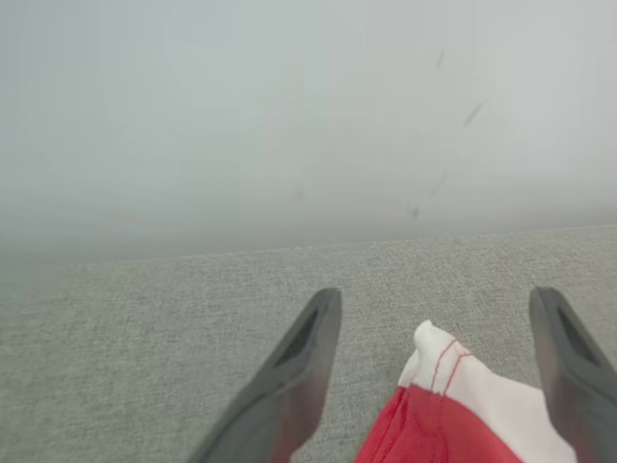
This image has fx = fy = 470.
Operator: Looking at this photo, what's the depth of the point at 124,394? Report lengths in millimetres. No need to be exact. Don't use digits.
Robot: one hundred fifty-two millimetres
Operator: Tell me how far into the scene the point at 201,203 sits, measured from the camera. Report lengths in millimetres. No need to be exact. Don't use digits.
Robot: three hundred sixty-two millimetres
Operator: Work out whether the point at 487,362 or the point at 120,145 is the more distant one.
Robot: the point at 120,145
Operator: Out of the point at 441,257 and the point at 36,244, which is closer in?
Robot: the point at 441,257
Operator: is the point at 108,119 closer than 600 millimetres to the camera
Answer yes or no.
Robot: yes
